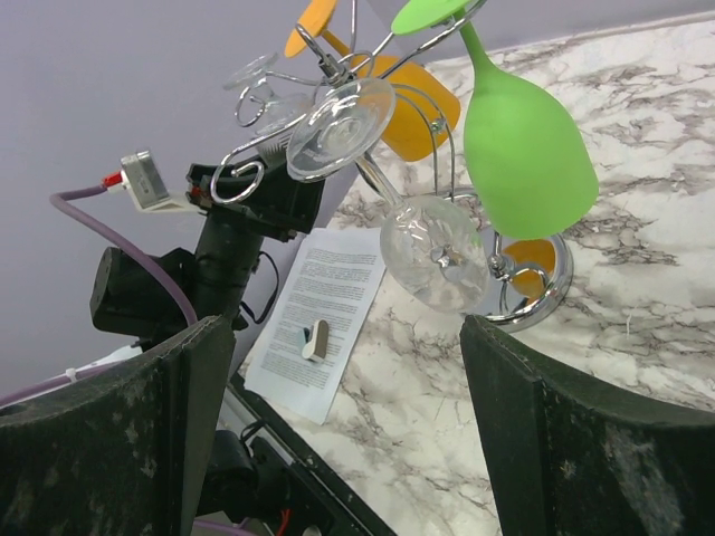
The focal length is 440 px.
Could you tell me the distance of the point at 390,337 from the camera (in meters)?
0.598

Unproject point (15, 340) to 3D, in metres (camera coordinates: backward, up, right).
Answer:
(-0.596, -0.095, -0.477)

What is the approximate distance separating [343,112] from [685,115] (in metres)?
0.458

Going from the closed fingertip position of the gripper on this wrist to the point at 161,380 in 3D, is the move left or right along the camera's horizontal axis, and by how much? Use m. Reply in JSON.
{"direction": "left", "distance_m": 0.039}

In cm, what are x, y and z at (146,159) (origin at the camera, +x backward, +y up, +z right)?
(-34.2, 8.8, -16.8)

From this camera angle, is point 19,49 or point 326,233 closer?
point 19,49

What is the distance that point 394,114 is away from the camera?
0.426 meters

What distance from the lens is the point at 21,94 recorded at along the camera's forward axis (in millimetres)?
543

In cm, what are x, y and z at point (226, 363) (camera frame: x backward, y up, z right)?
(-14.2, -3.0, -4.4)

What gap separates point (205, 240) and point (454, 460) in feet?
1.113

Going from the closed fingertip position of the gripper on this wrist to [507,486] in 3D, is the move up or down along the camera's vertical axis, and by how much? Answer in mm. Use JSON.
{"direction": "down", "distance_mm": 31}

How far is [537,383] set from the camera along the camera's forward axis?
0.085 m

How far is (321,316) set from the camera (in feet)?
2.299

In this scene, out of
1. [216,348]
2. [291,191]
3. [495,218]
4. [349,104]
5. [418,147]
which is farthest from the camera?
[418,147]

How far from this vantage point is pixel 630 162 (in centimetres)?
50.1

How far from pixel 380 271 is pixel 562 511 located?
0.596m

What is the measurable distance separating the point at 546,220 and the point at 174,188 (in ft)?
1.882

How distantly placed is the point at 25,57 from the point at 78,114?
0.261ft

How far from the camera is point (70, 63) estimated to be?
0.566m

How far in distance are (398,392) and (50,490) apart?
0.508 meters

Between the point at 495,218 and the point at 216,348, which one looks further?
the point at 495,218

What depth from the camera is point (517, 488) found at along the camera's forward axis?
9.5 centimetres

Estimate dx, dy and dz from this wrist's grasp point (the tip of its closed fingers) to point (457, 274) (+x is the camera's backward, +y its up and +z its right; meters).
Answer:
(-0.153, 0.018, 0.072)

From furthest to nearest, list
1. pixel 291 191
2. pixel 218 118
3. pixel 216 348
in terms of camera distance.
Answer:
1. pixel 218 118
2. pixel 291 191
3. pixel 216 348

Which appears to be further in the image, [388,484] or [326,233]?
[326,233]

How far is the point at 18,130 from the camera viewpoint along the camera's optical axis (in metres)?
0.550

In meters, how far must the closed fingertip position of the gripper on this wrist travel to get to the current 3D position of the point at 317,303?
0.574
